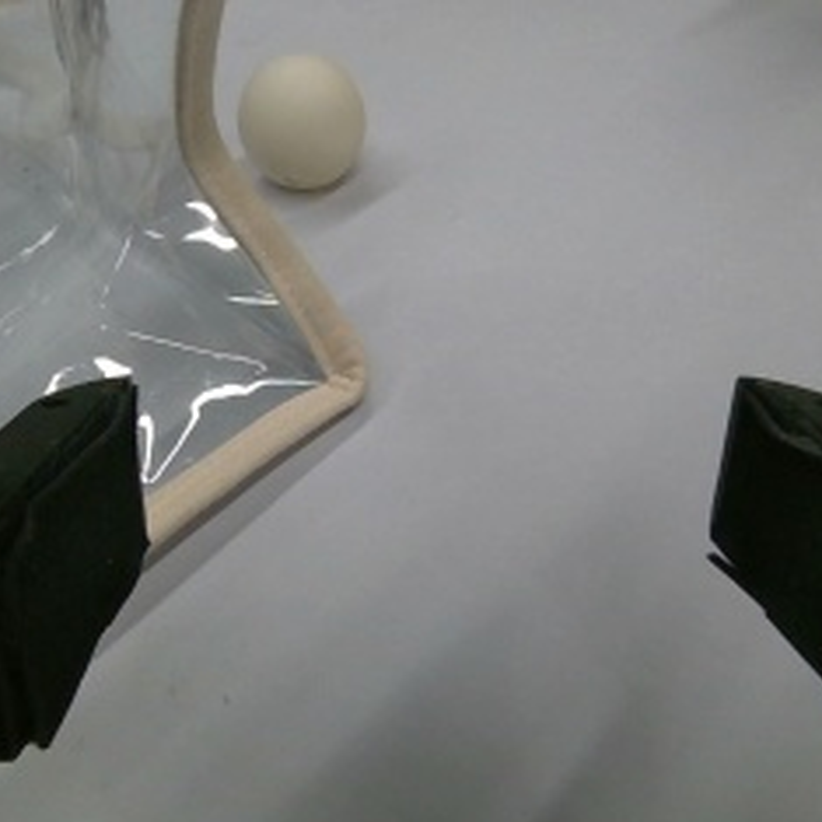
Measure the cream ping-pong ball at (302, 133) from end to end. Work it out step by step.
Actual size: about 3.8 cm
Endpoints: (302, 57), (302, 187)
Size in pixels = 187 - 57 = 130 px
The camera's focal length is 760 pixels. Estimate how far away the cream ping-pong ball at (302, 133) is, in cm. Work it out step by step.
Depth = focal length * actual size / size in pixels = 760 * 3.8 / 130 = 22.2 cm
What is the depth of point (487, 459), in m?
0.171
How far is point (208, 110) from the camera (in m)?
0.164
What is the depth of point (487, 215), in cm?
23.3
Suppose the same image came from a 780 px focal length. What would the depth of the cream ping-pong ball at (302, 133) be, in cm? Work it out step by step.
Depth = focal length * actual size / size in pixels = 780 * 3.8 / 130 = 22.8 cm
